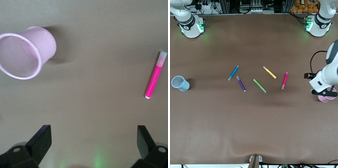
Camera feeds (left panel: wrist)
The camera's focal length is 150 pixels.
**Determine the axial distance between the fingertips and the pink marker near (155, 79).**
Approx. 8.5 in.

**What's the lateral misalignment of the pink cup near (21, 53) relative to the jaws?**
About 7.1 in to the left.

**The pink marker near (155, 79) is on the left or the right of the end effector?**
Right for the pink marker near (155, 79).

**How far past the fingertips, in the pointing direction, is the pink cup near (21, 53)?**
Around 7.2 in forward.

